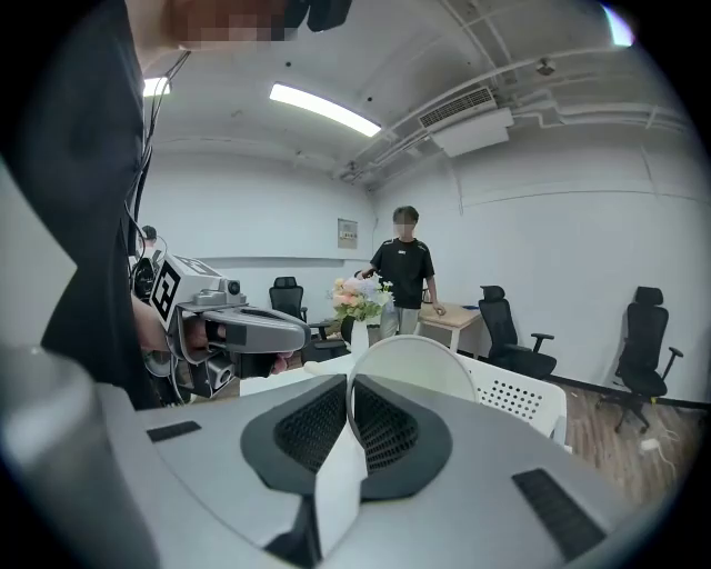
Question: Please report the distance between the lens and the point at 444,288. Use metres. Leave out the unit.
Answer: 2.368

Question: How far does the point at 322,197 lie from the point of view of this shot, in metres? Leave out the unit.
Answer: 2.740

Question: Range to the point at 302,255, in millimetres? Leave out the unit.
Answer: 2666

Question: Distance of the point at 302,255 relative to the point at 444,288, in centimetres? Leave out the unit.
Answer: 231.9

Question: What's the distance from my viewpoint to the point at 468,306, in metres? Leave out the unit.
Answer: 2.013

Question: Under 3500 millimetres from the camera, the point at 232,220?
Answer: Yes

